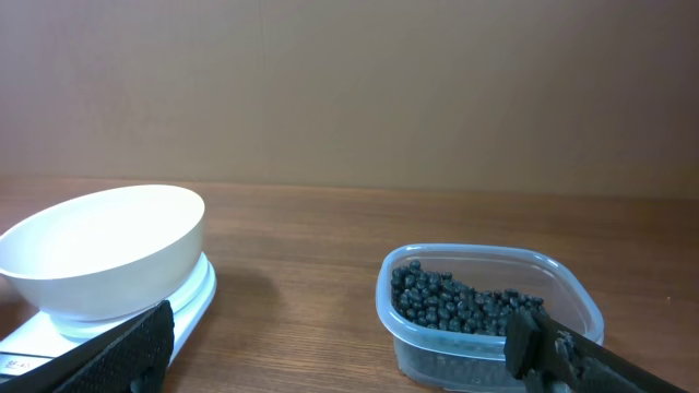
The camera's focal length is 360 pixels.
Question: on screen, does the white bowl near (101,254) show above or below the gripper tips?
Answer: above

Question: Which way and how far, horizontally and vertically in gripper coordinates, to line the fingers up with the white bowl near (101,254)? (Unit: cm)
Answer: left by 25.9 cm; down by 13.9 cm

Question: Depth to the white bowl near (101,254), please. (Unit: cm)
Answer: 36.9 cm

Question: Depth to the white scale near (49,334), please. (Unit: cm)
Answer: 30.6 cm

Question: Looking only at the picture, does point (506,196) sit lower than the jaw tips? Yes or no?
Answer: no

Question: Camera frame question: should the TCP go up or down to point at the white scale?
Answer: down

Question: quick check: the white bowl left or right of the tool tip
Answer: left

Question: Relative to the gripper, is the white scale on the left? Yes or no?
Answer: yes

